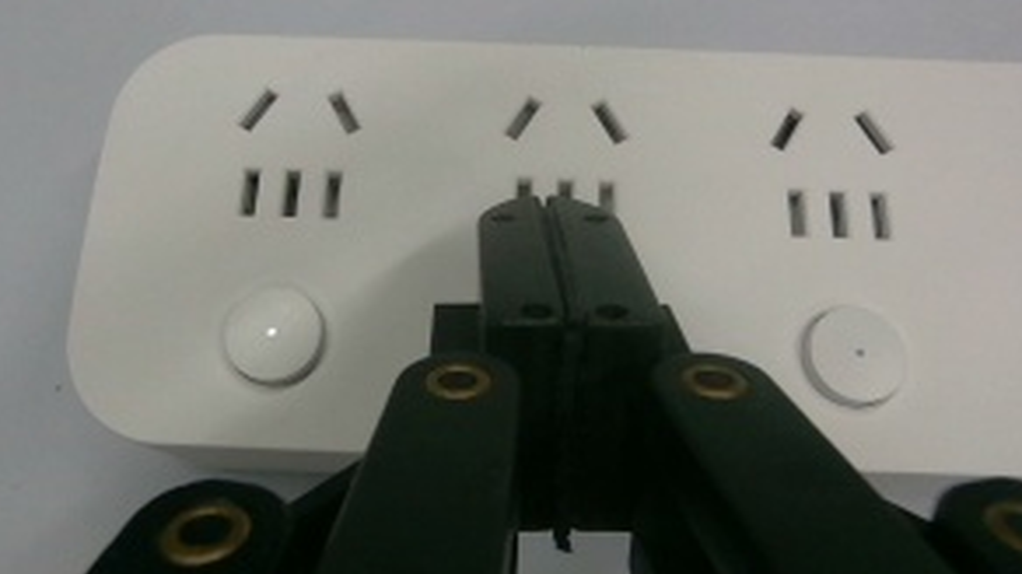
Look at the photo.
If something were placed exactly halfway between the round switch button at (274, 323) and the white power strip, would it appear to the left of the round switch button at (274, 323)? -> No
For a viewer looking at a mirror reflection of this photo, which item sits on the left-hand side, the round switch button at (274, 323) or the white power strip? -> The white power strip
